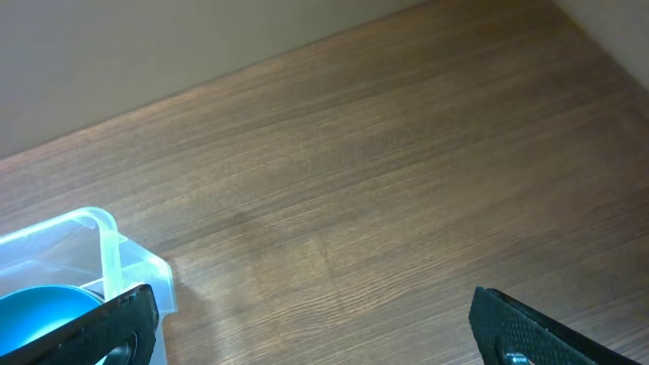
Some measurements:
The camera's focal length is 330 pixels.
Q1. With respect to the gripper, is the container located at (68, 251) located on the left or on the right?
A1. Left.

Q2. The blue bowl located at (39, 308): how far in front of the fingers, along the direction the hand points (centimetres)?
A2. 17 cm.

Q3. If the gripper moves 24 cm in the direction it points, is it still short of the container, or not? (yes/no)
A3. No.

Q4. Using the camera on my hand, how far up or down is the blue bowl from where I point (centimetres)?
A4. 18 cm down.

Q5. With respect to the gripper, is the blue bowl located on the left or on the right?
A5. Left.

